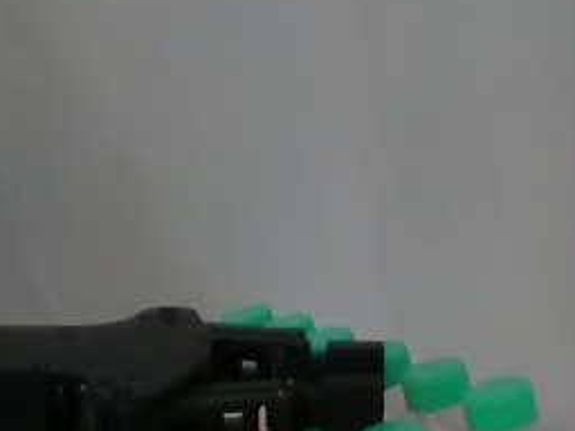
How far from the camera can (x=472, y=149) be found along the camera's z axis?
2.078 ft

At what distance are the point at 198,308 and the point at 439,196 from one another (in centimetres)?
27.1

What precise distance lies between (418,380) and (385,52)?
10.62 inches

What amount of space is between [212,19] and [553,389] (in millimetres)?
290

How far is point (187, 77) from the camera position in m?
0.817

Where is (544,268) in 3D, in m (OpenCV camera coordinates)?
(0.118, 0.024, 0.618)

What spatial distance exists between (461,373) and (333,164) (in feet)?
1.018

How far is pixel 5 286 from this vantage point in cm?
113.7

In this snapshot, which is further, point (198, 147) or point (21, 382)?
point (198, 147)

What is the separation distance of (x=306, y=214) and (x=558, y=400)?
7.58 inches

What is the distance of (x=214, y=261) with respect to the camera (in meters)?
0.858

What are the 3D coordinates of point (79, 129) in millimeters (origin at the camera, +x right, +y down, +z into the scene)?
(-138, -58, 948)

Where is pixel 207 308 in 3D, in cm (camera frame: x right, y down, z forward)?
(-5.1, 6.0, 88.3)

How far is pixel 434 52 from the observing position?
63.3cm

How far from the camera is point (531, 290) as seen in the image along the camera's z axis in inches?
24.79

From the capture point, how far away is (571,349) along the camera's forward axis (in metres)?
0.619

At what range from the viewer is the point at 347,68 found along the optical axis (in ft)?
2.268

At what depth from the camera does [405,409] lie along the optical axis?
44.4 centimetres

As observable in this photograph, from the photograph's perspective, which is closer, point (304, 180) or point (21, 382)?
point (21, 382)

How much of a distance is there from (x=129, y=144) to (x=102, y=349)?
50.8 centimetres

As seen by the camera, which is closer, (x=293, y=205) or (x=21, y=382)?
(x=21, y=382)
